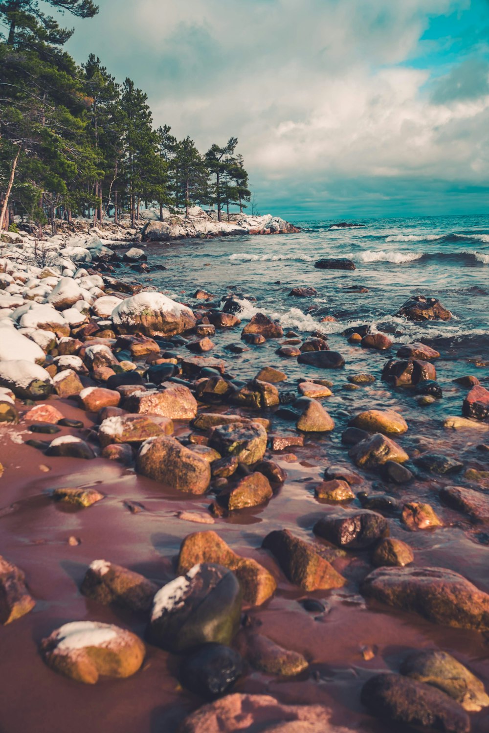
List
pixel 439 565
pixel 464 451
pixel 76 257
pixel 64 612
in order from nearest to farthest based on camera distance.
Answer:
1. pixel 64 612
2. pixel 439 565
3. pixel 464 451
4. pixel 76 257

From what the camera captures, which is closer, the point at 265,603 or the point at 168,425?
the point at 265,603

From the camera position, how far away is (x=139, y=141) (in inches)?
1660

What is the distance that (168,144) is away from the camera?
5591cm

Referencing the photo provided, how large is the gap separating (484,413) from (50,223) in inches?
1506

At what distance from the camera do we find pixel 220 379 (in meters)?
5.93

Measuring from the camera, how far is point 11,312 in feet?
27.5

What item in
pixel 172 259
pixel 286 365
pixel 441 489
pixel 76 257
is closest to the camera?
pixel 441 489

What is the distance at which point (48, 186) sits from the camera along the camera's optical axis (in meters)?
22.9

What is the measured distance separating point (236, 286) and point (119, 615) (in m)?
15.2

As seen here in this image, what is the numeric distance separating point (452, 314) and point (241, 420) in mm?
8104

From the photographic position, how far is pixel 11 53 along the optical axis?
782 inches

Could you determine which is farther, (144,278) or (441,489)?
(144,278)

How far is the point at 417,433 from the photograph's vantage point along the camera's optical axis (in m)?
4.86

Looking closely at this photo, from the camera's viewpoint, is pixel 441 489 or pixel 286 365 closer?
pixel 441 489

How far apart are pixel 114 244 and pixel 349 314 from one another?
1254 inches

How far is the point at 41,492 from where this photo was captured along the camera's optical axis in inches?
123

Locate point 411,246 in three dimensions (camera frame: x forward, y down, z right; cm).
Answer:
(2691, -787, 1099)

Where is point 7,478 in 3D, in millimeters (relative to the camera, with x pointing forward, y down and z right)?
(3260, 895, -1889)

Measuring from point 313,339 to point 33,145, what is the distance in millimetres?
20014

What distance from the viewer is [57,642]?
177 centimetres

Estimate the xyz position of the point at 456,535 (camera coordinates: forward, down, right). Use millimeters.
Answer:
(3072, 1270, 1593)

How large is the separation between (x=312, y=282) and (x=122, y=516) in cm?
1521
